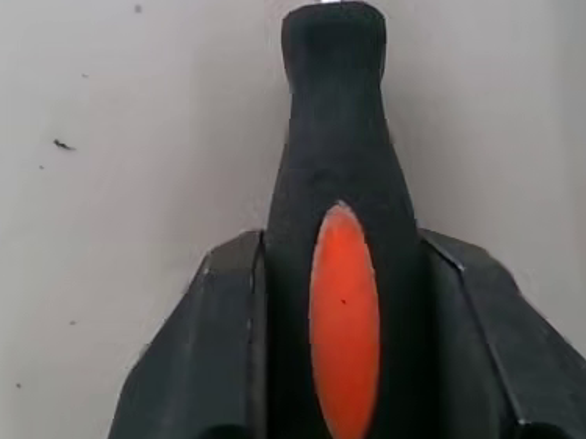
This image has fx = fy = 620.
1. How far into the scene is point (178, 192), counting from the camera in cm?
That's 10.5 centimetres.
2. Point to an orange-and-black screwdriver. Answer n/a if you can't see it.
(346, 297)
3. I'd like the distance from the camera to point (188, 397). Measure in cm.
That's 6.1 centimetres.
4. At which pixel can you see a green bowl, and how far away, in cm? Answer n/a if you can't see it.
n/a
